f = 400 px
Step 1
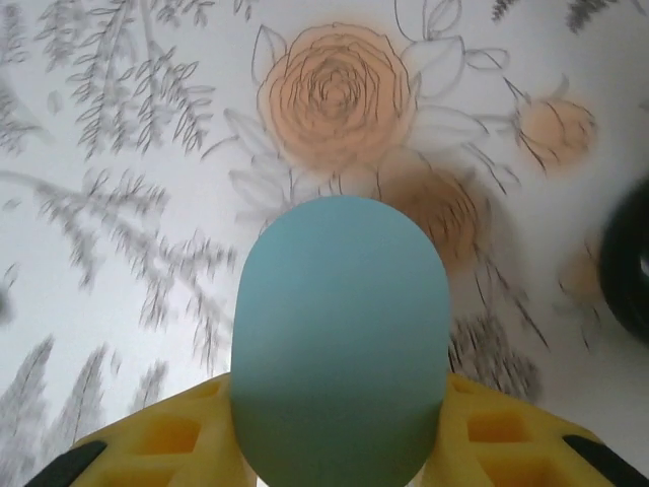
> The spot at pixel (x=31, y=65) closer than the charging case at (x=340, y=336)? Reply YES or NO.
NO
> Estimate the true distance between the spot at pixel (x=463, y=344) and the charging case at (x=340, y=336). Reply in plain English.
Around 5.1 centimetres, point to point.
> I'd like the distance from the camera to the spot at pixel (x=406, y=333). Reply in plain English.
About 7.0 centimetres from the camera.
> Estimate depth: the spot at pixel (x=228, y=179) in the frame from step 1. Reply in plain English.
It's 11.2 centimetres away.
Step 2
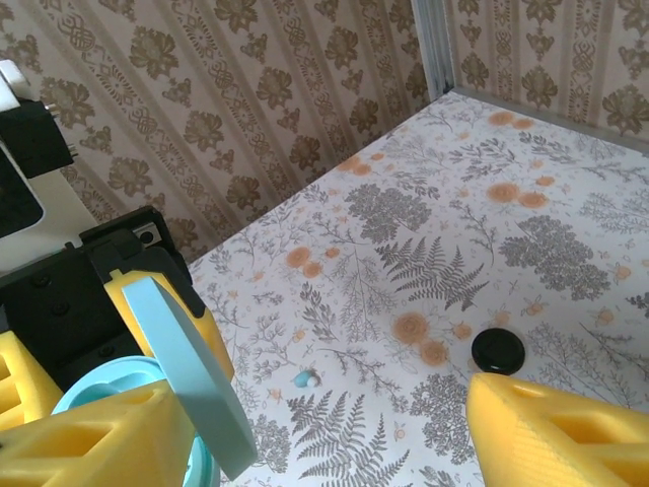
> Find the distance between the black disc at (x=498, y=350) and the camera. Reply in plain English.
The black disc at (x=498, y=350) sits about 38.3 centimetres away.
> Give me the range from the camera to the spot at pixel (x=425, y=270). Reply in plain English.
It's 50.3 centimetres away.
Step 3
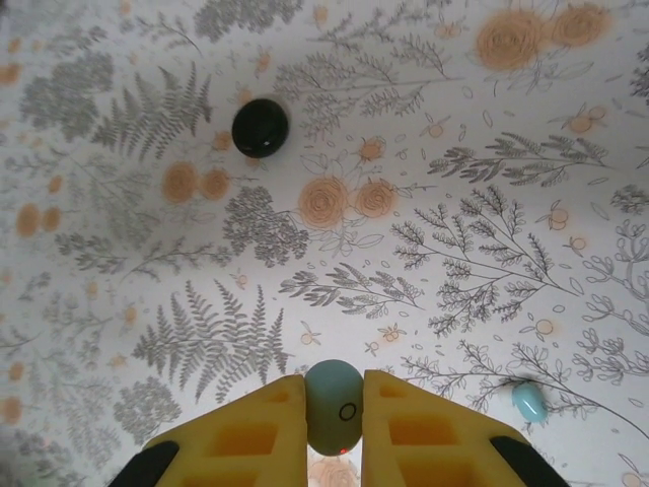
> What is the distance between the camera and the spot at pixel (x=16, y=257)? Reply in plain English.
44.0 centimetres from the camera.
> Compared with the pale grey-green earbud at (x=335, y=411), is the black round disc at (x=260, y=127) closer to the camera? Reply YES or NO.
NO
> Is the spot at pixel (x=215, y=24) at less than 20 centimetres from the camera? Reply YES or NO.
NO
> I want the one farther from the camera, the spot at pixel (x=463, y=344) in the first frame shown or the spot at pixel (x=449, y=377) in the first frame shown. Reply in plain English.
I'd go with the spot at pixel (x=463, y=344) in the first frame shown.
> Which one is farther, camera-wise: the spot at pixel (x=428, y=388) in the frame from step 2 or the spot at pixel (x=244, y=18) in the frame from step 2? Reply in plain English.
The spot at pixel (x=244, y=18) in the frame from step 2 is further.
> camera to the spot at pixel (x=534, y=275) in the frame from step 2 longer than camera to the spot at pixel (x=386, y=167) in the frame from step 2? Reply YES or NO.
NO
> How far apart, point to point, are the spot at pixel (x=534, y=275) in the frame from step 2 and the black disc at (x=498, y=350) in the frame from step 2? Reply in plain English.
Around 11.4 centimetres.
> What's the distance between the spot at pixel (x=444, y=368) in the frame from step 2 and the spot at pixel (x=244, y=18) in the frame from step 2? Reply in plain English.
Close to 57.1 centimetres.
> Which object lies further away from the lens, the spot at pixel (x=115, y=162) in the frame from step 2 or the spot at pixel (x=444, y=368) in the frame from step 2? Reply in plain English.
The spot at pixel (x=115, y=162) in the frame from step 2, by depth.
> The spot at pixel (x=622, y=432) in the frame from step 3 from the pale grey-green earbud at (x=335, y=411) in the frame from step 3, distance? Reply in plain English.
Straight line: 22.4 centimetres.
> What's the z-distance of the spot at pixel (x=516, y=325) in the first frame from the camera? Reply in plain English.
Somewhere near 10.5 centimetres.
